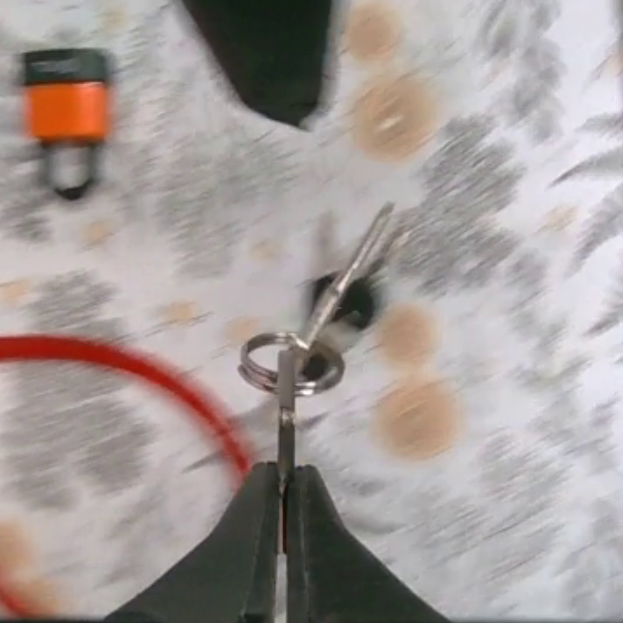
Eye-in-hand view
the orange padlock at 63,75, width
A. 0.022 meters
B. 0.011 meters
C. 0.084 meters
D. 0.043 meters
D.
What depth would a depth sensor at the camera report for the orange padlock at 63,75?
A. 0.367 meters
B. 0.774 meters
A.
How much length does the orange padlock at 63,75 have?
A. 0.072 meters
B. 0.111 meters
A.
